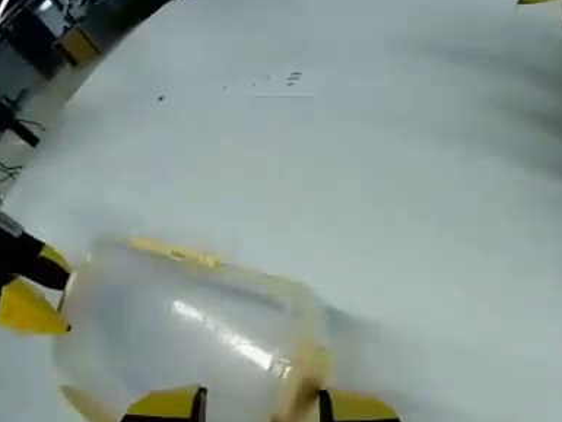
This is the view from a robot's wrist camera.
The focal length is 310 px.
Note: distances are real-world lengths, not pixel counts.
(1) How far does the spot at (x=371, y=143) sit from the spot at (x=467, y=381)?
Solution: 19.1 cm
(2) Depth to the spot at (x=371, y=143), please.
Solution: 24.7 cm
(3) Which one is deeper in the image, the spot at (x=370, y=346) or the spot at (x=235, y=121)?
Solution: the spot at (x=235, y=121)
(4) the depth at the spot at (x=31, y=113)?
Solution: 384.1 cm
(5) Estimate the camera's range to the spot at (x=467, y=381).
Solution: 13.6 cm
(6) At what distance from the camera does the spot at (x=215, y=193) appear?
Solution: 27.3 cm
